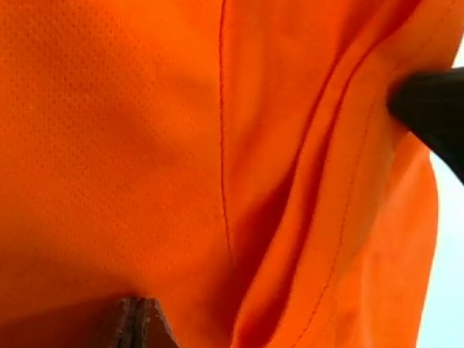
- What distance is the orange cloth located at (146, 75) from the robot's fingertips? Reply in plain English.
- The orange cloth is 62 mm away.
